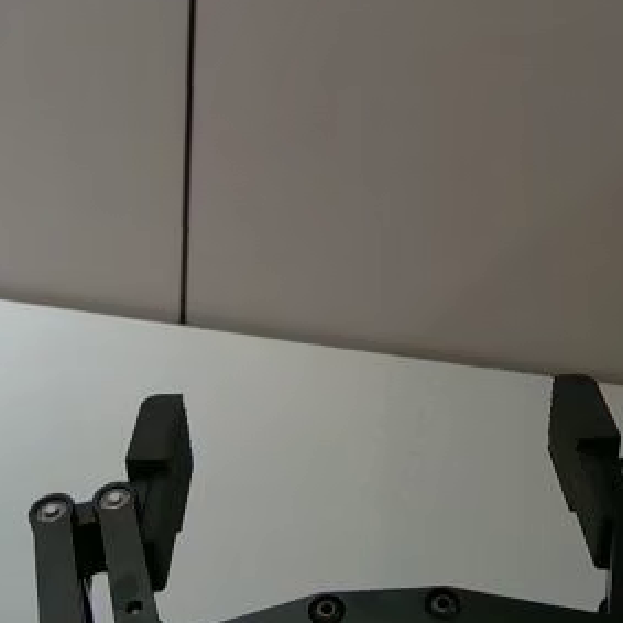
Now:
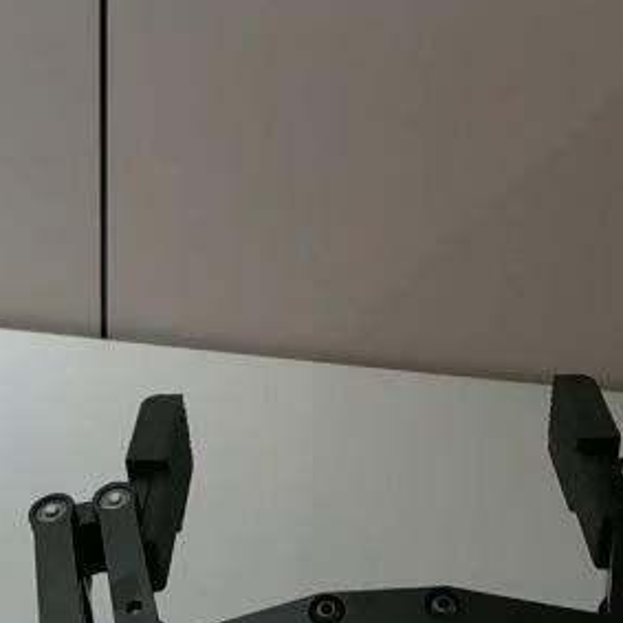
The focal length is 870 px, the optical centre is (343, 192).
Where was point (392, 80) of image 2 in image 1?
[480, 73]
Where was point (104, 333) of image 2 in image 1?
[183, 319]
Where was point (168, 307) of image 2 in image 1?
[246, 295]
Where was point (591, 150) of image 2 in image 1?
out of view
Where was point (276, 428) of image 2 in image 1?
[353, 421]
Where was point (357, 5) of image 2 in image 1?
out of view
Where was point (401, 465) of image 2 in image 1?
[479, 464]
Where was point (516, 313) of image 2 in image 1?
[599, 313]
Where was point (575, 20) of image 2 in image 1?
out of view
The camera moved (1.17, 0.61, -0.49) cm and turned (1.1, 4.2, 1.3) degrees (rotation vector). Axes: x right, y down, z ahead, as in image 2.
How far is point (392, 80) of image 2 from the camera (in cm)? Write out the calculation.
In image 1: (480, 73)
Lens distortion: small
With the camera's turn undone = (480, 73) rotated by (-1.1, -4.2, -1.3) degrees = (413, 89)
Shift in x = 413 - 392 = 21 px
Pixels from centre = 413 - 343 = 70 px
Depth = (focal length · move right - pixels from centre · move ahead) / shift = (870 · 1.17 - 70 · (-0.49)) / 21 = (1017.9 - (-34.3)) / 21 = 1052.2 / 21 = 50.1 cm
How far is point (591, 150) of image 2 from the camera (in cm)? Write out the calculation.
In image 1: out of view, so can't triangulate
Depth ≈ 51.9 cm
